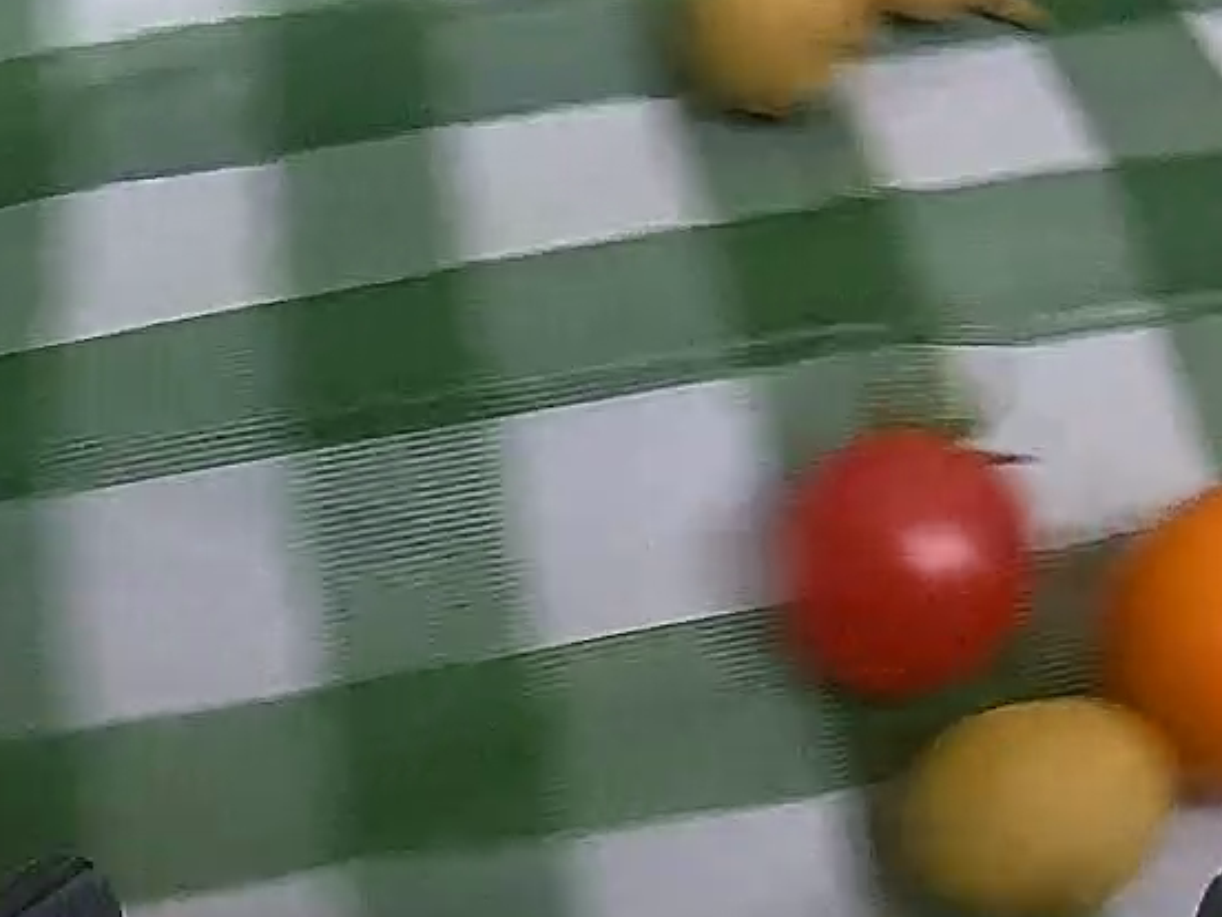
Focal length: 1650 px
Q1. Would you be wrong to say the tomato at (904, 530) is in neither the centre nor the right of the picture?
A) no
B) yes
A1. B

Q2. If the camera turned toward the tomato at (904, 530) and badly overshot, from which edge of the view would the tomato at (904, 530) leave, right or left?
A) left
B) right
A2. A

Q3. Suppose the picture is drawn on a screen starting at its bottom row. Which shows up first, the small yellow fruit at (1026, 811) or the tomato at (904, 530)?
A) the tomato
B) the small yellow fruit
A3. B

Q4. Were the photo reflected across its vertical midline, where would the small yellow fruit at (1026, 811) end up, right or left?
A) right
B) left
A4. B

